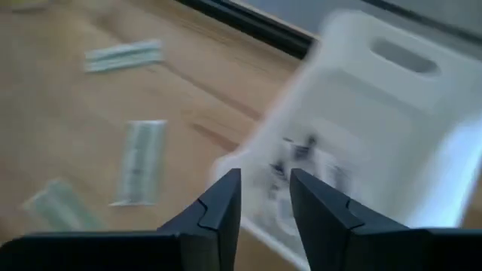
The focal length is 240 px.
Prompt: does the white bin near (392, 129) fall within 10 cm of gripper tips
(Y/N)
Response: N.

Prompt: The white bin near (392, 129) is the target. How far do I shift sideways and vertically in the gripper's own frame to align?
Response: Right 13.4 cm / down 2.2 cm.

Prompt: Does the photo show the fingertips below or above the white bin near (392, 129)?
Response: Below.

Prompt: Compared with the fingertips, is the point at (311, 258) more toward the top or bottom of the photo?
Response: Bottom.

